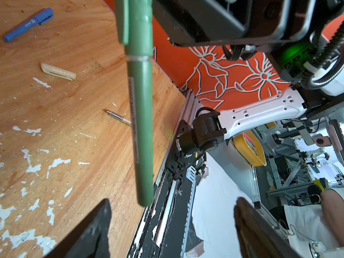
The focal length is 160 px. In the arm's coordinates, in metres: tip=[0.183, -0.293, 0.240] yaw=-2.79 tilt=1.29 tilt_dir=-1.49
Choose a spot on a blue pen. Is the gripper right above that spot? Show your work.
Blue pen: at (27, 25)
Where the gripper would land: (60, 241)
Error right in the picture ≈ -0.190 m
Error up in the picture ≈ 0.306 m
Picture right, in the arm's axes = (cos(yaw), sin(yaw)) = (cos(-2.79), sin(-2.79)) = (-0.939, -0.344)
Picture up, in the arm's axes = (-sin(yaw), cos(yaw)) = (0.344, -0.939)
Move = error right × picture right + error up × picture up = -0.190 × (-0.939, -0.344) + 0.306 × (0.344, -0.939) = (0.284, -0.222) m
Target = tip + move = (0.183, -0.293) + (0.284, -0.222) = (0.467, -0.515) m
Distance to move = √(0.284² + (-0.222)²) = 0.360 m
Lined up (within 0.02 m)? 0.360 ≥ 0.02, so no
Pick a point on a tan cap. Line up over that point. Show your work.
Tan cap: at (58, 71)
Where the gripper would land: (60, 241)
Error right in the picture ≈ -0.109 m
Error up in the picture ≈ 0.245 m
Picture right, in the arm's axes = (cos(yaw), sin(yaw)) = (cos(-2.79), sin(-2.79)) = (-0.939, -0.344)
Picture up, in the arm's axes = (-sin(yaw), cos(yaw)) = (0.344, -0.939)
Move = error right × picture right + error up × picture up = -0.109 × (-0.939, -0.344) + 0.245 × (0.344, -0.939) = (0.187, -0.193) m
Target = tip + move = (0.183, -0.293) + (0.187, -0.193) = (0.370, -0.486) m
Distance to move = √(0.187² + (-0.193)²) = 0.269 m
Lined up before moving (within 0.02 m)? 0.269 ≥ 0.02, so no
